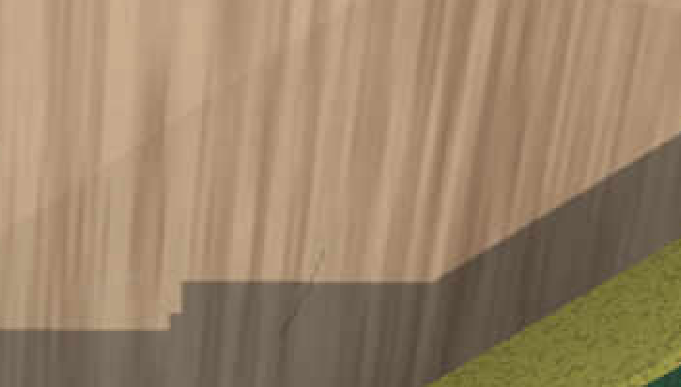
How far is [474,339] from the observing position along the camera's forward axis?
0.172 meters

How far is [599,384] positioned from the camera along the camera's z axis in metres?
0.149

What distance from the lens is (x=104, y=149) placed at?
15.9 cm

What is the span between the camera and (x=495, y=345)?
173mm

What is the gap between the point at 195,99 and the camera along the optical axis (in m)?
0.159

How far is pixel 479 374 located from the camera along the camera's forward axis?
0.545 ft
